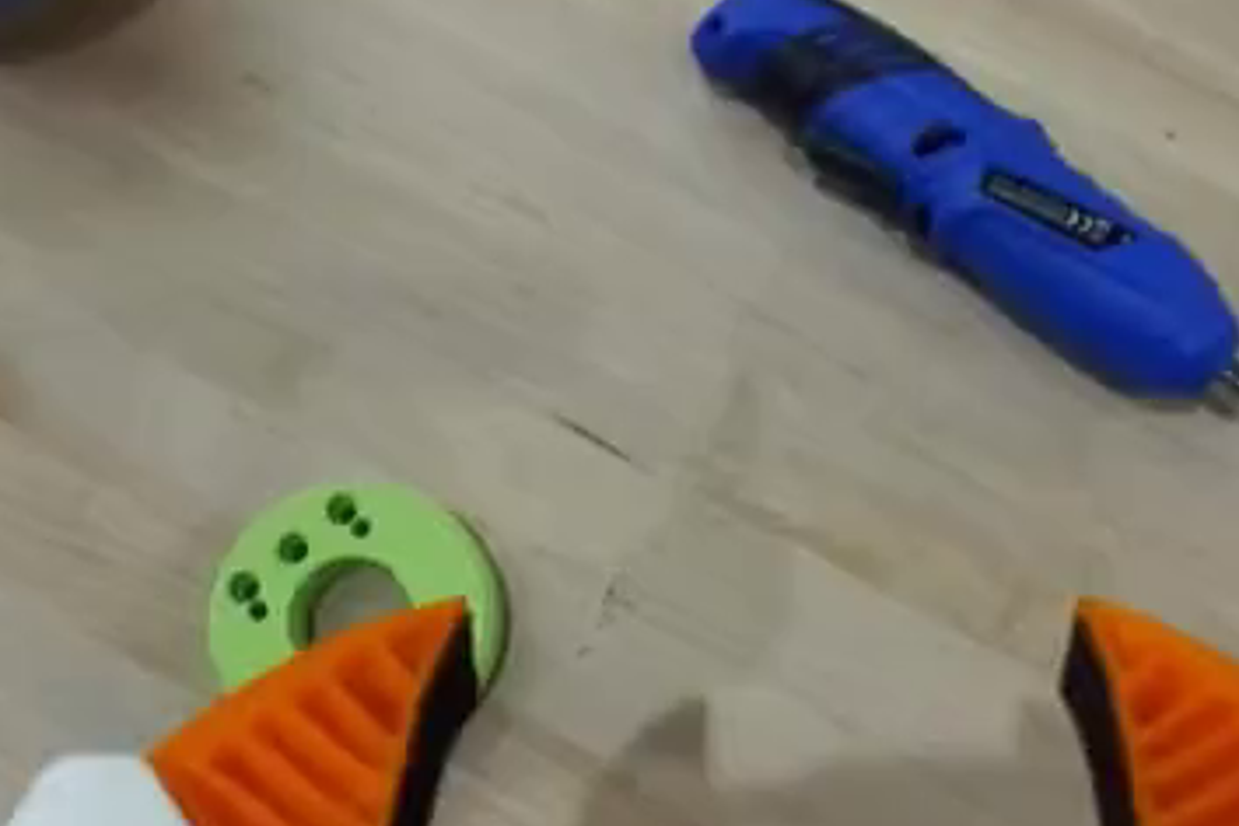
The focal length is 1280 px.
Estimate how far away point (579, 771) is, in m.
0.434
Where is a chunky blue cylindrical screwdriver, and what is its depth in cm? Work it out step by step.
Position in the image: (950, 162)
Endpoints: (953, 266), (1048, 136)
Size in the image = √((1048 − 953)² + (266 − 136)²) = 161 px
Physical size ≈ 5.4 cm
Depth = focal length × physical size ÷ size in the image = 1280 × 5.4 ÷ 161 = 42.9 cm
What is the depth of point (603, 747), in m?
0.436
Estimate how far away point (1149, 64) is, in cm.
48.6
